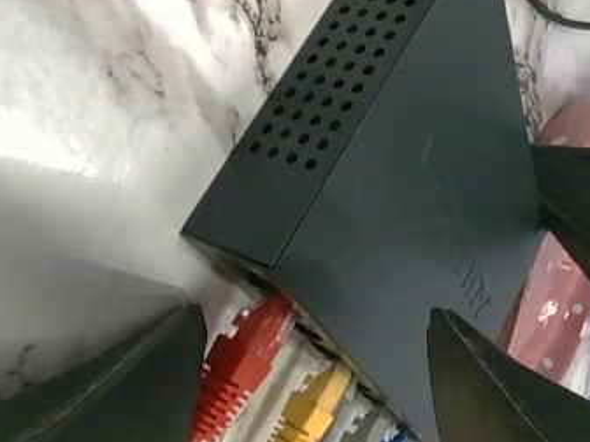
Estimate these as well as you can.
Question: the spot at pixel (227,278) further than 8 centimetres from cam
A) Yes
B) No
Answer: A) Yes

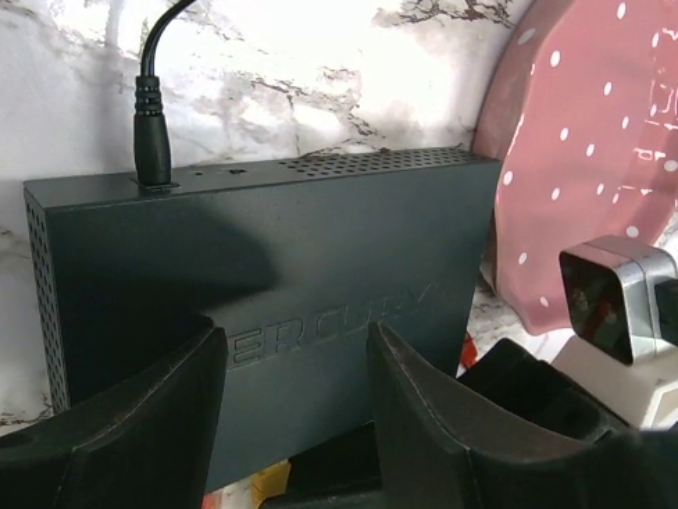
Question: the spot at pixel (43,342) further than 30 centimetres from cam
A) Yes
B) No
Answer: B) No

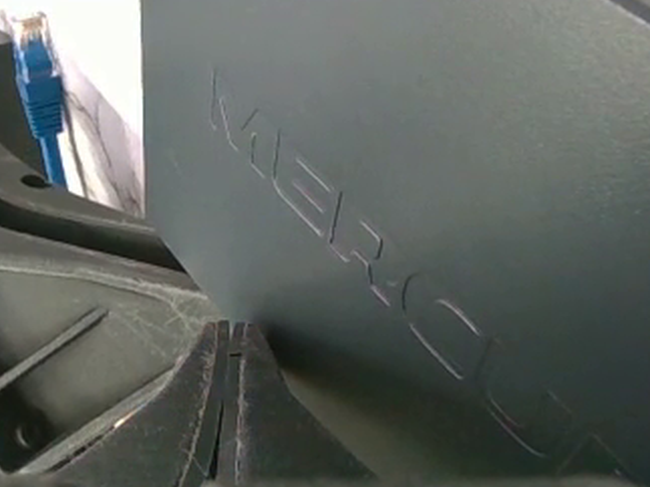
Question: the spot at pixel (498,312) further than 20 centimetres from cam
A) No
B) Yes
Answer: A) No

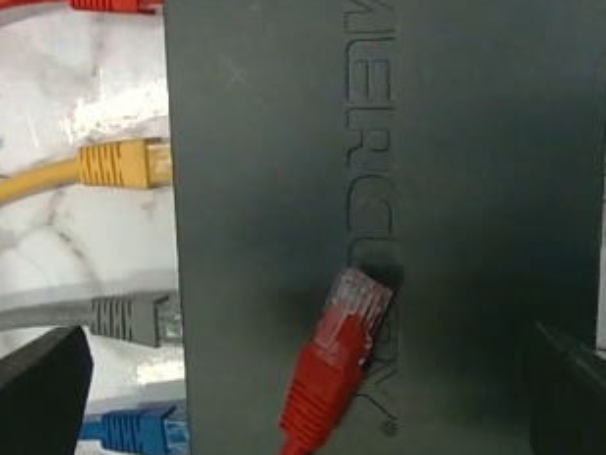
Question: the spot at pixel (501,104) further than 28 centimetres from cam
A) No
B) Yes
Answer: A) No

